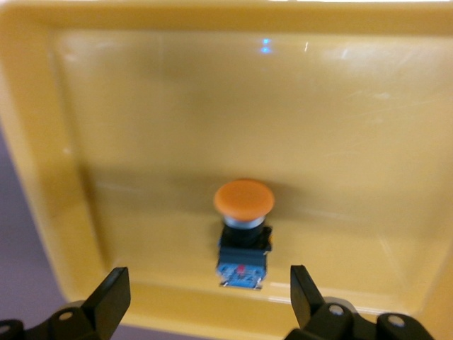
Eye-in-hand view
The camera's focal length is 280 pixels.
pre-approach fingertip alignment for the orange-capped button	0.02 meters to the right, 0.04 meters up
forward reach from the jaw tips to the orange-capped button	0.02 meters
